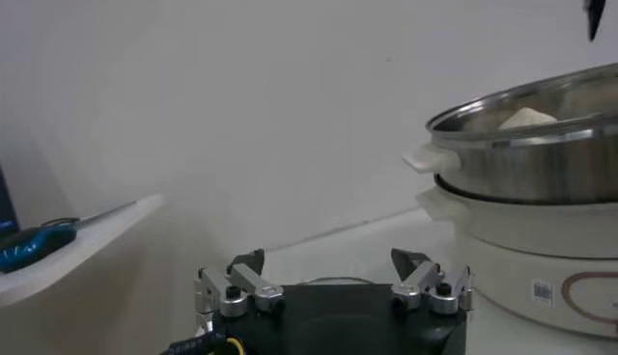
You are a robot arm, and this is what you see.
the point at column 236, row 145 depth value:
67.3 centimeters
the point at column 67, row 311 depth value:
74.8 centimeters
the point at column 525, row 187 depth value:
28.2 centimeters
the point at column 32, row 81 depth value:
63.4 centimeters
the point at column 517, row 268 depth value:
31.7 centimeters
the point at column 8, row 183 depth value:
67.0 centimeters
